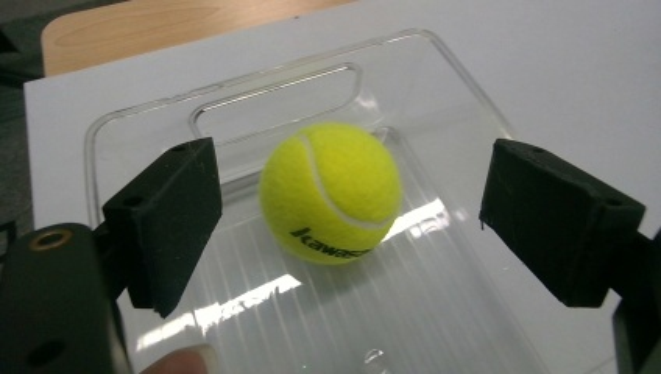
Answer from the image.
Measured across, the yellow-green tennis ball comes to 0.065 m.
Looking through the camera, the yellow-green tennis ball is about 0.142 m away.
